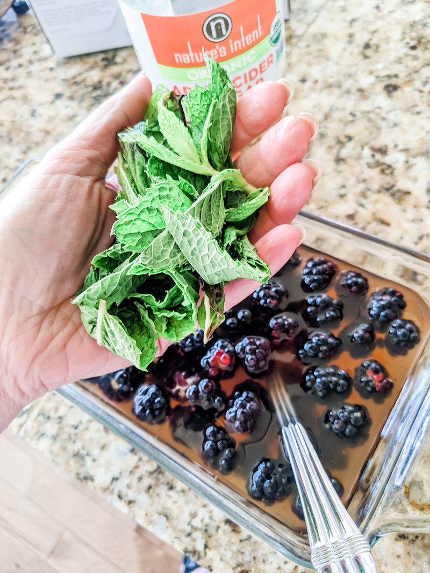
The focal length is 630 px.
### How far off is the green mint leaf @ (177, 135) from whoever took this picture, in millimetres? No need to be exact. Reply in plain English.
255 millimetres from the camera.

